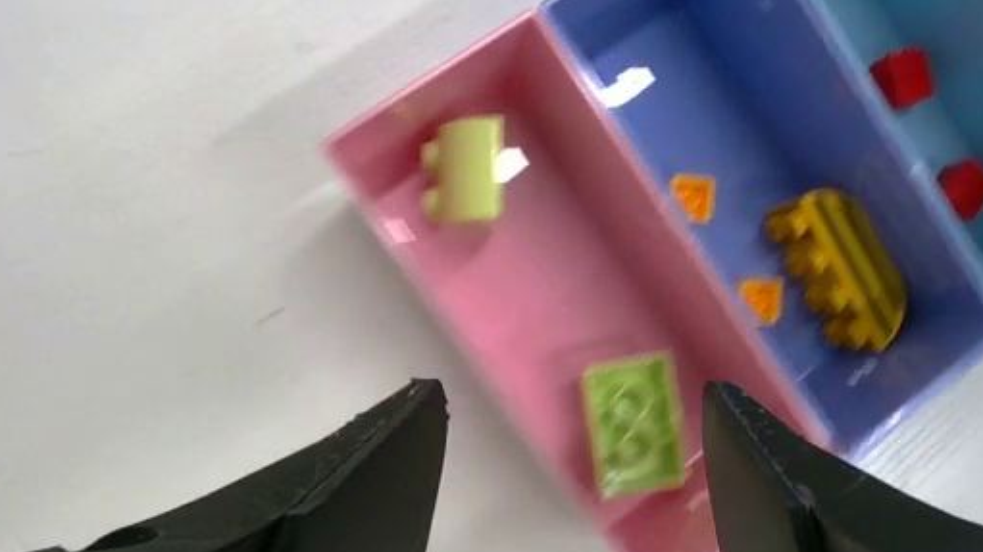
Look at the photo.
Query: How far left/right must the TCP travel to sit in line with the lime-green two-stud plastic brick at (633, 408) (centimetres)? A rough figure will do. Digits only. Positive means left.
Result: -2
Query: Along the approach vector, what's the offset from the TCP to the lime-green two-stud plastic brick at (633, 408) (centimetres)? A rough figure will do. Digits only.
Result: 6
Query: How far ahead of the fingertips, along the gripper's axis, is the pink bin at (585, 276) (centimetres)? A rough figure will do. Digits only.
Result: 11
